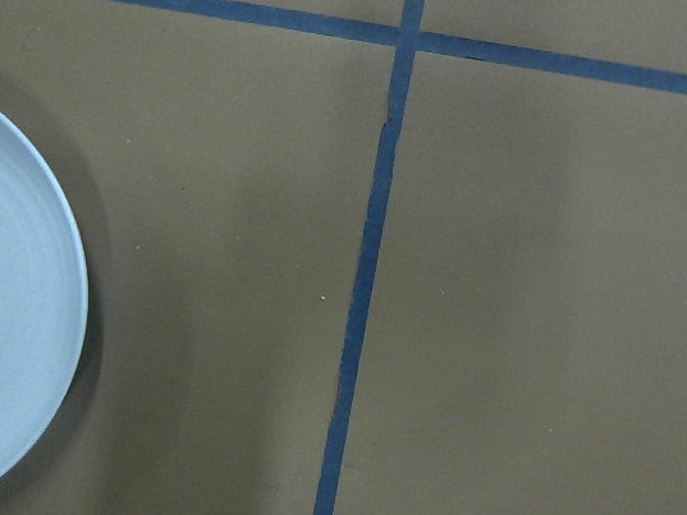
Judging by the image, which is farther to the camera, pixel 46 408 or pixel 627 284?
pixel 627 284

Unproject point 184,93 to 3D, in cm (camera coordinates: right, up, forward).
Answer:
(-8.3, 8.6, 30.9)

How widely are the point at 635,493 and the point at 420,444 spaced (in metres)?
0.115

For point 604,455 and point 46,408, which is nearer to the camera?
point 46,408

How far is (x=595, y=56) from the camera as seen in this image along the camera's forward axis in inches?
12.20

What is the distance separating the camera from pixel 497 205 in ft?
1.019

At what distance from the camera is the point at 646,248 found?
311 millimetres

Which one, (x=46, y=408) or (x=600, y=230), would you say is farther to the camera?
(x=600, y=230)

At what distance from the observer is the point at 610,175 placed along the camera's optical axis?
12.23 inches

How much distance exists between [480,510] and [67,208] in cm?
26.0

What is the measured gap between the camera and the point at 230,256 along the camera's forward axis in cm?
31.0

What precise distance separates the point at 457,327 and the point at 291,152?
4.99 inches

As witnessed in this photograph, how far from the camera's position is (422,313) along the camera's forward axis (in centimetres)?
31.1

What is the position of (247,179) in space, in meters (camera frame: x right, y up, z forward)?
(-0.050, 0.041, 0.310)

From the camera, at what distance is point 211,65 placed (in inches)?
12.16

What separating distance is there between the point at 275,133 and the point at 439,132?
85 mm

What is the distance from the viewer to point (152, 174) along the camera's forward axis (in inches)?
12.18

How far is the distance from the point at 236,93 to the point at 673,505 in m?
0.315

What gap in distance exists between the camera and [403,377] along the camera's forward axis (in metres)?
0.312

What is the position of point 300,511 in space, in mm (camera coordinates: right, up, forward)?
(-23, -135, 312)

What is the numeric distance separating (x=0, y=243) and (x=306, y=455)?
0.196 metres
